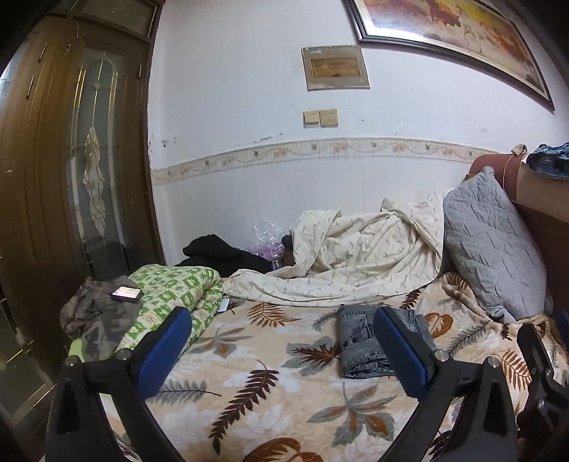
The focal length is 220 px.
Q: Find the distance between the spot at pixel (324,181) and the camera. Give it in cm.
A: Its depth is about 99.4 cm.
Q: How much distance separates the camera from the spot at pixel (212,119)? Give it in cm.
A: Its depth is about 102.2 cm.
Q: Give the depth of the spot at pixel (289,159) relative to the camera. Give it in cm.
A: Roughly 100.1 cm.
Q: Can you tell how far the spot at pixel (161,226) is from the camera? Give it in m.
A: Roughly 1.210 m from the viewpoint.
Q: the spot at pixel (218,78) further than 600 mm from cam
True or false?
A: true
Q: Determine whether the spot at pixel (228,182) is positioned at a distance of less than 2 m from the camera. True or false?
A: true
